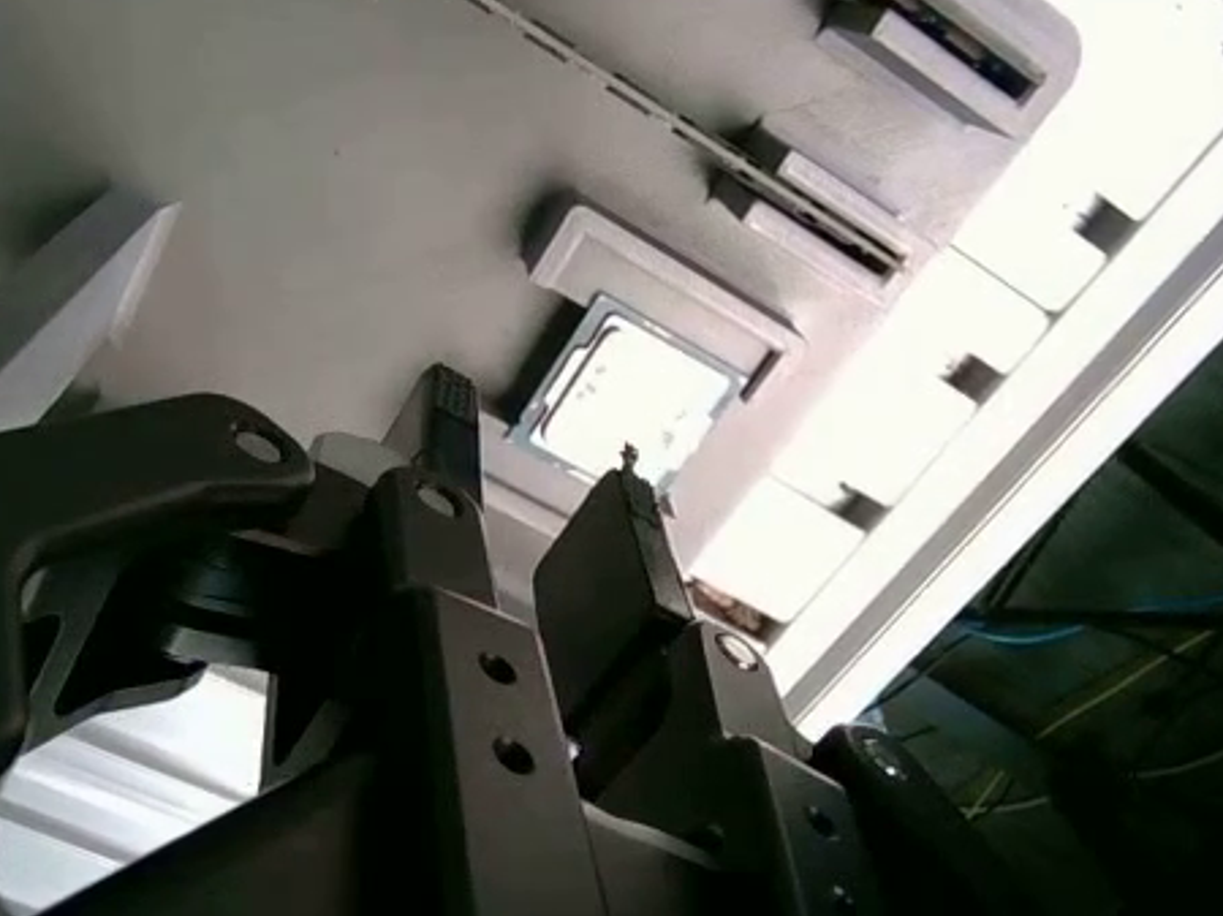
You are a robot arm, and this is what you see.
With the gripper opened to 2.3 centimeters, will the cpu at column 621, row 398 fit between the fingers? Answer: No
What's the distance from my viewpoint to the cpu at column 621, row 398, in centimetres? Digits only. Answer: 22.6
